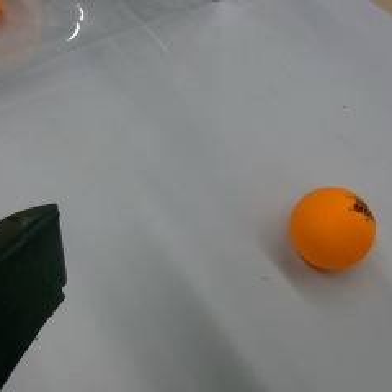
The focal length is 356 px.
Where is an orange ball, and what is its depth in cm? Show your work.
Position in the image: (335, 226)
Edge pixels: (301, 198), (362, 259)
Size in the image = √((362 - 301)² + (259 - 198)²) = 86 px
Actual size ≈ 3.9 cm
Depth = focal length × actual size / size in the image = 356 × 3.9 / 86 = 16.1 cm
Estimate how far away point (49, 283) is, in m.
0.08
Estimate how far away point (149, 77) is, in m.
0.23
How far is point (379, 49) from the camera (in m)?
0.27
